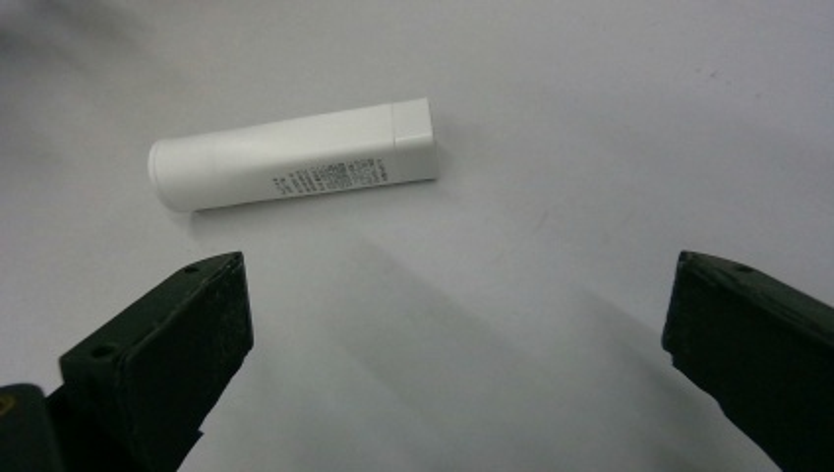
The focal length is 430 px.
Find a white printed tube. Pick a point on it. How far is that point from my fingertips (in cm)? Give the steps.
Where the fingertips would meet: at (450, 260), depth ≈ 11.2 cm
White printed tube: at (360, 148), depth ≈ 12.8 cm
Forward = object depth − fingertip depth = 12.8 − 11.2 = 1.6 cm
Right of the fingertips ≈ -2.5 cm
Down from the fingertips ≈ -3.3 cm
Straight-line distance = √(forward² + right² + down²) = √(1.6² + (-2.5)² + (-3.3)²) = 4.4 cm
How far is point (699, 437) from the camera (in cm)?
9.9
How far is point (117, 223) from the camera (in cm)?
15.2
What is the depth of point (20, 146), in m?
0.178
